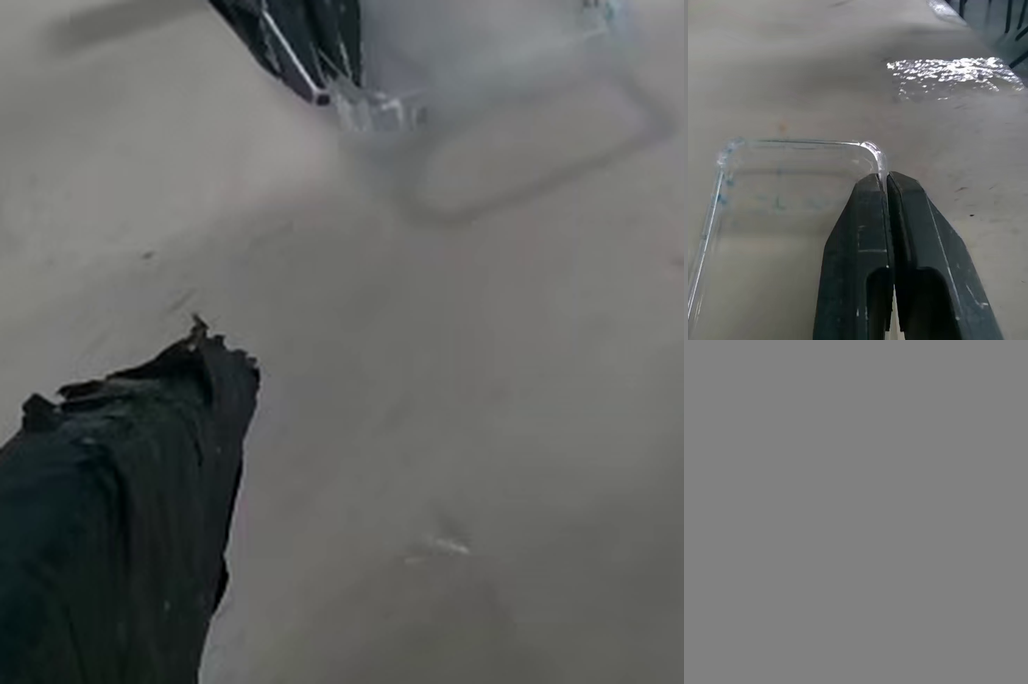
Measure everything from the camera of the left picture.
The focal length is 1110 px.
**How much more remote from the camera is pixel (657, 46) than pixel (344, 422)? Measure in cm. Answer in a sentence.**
Taking pixel (344, 422) as the reference, pixel (657, 46) is farther away by 4.2cm.

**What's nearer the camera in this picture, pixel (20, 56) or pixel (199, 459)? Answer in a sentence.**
Depth-wise, of pixel (20, 56) and pixel (199, 459), the nearer is pixel (199, 459).

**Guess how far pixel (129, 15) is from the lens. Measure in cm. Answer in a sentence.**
The range from the camera to pixel (129, 15) is 25.4cm.

